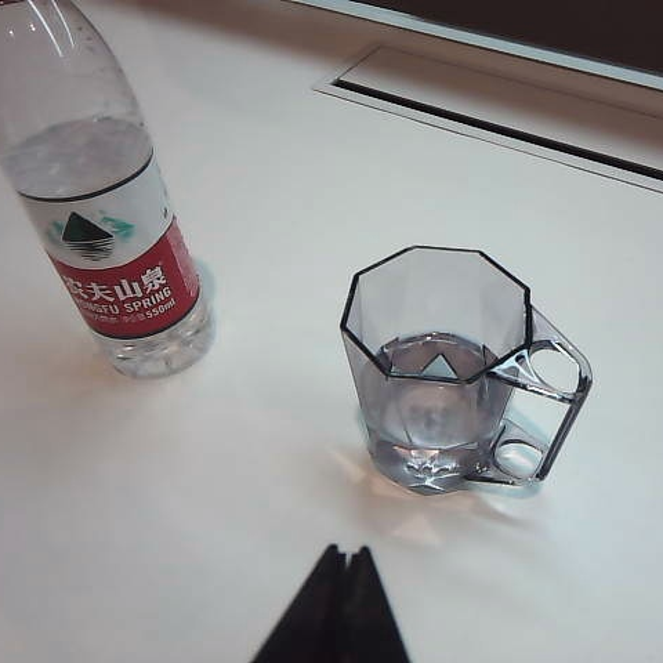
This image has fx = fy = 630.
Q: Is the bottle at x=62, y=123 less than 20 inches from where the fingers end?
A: Yes.
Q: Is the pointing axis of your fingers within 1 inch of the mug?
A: No.
